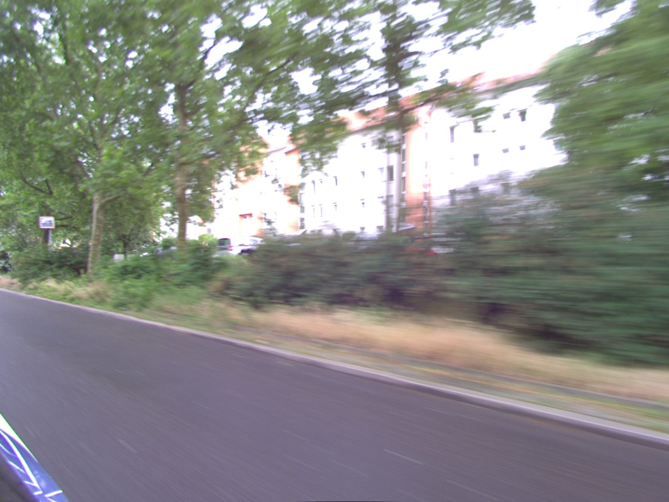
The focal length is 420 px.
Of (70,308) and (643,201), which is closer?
(643,201)

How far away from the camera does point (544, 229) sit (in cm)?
481

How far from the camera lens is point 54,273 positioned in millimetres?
18024

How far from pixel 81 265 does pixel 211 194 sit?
7853mm

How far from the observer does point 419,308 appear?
6790 millimetres

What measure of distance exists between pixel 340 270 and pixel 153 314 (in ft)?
18.4

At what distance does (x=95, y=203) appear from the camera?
17.5 meters

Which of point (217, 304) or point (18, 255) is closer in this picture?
point (217, 304)

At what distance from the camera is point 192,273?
10.9 m

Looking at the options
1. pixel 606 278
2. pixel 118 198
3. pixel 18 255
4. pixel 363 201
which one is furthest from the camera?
pixel 363 201

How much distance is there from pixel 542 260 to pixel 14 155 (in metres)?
22.2

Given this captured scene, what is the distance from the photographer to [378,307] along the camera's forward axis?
6823 millimetres

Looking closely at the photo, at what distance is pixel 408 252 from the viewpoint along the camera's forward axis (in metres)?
6.33

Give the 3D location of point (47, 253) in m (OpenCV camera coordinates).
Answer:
(-12.70, 0.10, 19.01)

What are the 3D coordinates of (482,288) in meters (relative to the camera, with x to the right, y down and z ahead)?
(1.97, 0.48, 5.46)

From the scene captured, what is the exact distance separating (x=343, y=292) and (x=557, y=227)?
11.1 ft

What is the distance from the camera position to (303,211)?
160ft

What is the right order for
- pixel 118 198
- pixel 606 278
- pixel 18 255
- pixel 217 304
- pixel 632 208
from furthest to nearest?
pixel 18 255 → pixel 118 198 → pixel 217 304 → pixel 632 208 → pixel 606 278

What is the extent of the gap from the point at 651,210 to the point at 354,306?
4.38 metres

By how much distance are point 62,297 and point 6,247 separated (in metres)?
12.5

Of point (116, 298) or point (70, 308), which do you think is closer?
point (116, 298)

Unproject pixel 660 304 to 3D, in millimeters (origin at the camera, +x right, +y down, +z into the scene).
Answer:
(3336, 534, 4137)

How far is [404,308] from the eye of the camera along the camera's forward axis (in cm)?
679
